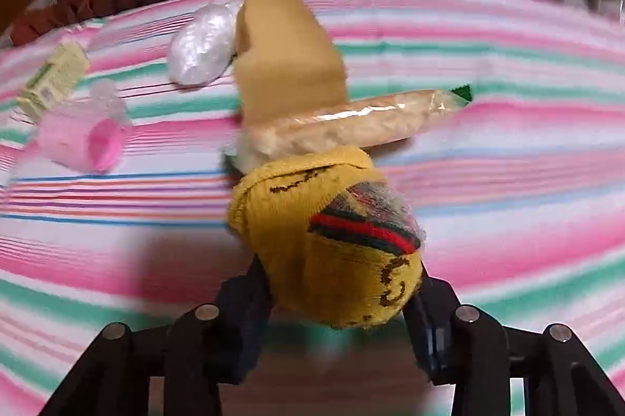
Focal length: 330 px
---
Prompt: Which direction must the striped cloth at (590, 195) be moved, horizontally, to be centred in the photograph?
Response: Left

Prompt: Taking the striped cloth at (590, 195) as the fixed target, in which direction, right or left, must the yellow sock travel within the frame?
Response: Right

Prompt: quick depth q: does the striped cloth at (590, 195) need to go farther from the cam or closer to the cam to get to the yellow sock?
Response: Closer

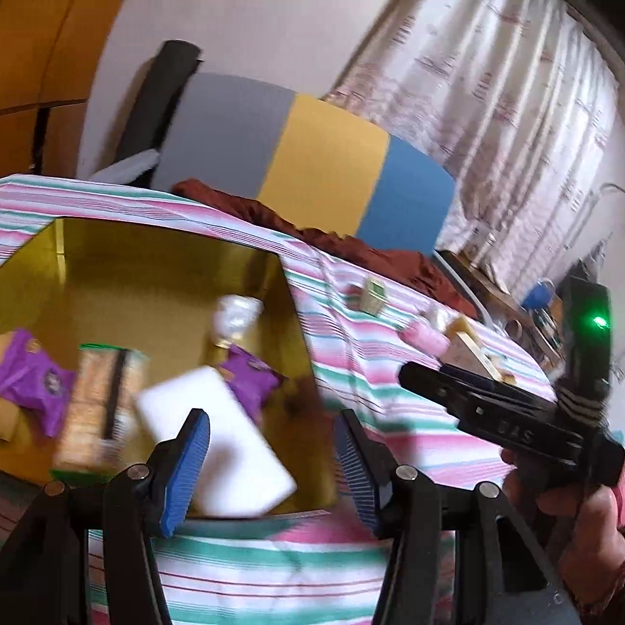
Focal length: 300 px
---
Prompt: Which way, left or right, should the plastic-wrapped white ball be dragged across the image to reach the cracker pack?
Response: Left

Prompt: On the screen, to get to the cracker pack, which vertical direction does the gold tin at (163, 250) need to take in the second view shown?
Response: Down

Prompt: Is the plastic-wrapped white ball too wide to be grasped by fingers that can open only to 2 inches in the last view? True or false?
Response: False

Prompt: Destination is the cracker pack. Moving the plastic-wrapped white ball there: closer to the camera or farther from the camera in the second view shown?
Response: Closer

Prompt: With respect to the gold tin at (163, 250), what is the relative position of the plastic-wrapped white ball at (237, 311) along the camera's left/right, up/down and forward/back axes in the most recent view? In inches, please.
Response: Right 3.7 inches, then down 2.9 inches, then back 2.3 inches

